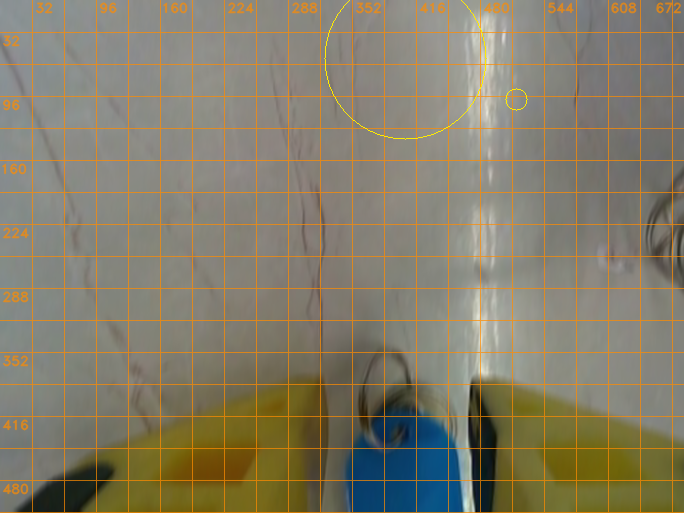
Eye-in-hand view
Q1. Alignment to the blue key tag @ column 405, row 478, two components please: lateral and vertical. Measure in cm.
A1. Shift it 0.1cm to the right and 1.3cm down.

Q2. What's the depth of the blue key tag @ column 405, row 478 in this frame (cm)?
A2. The blue key tag @ column 405, row 478 sits about 9.5cm away.

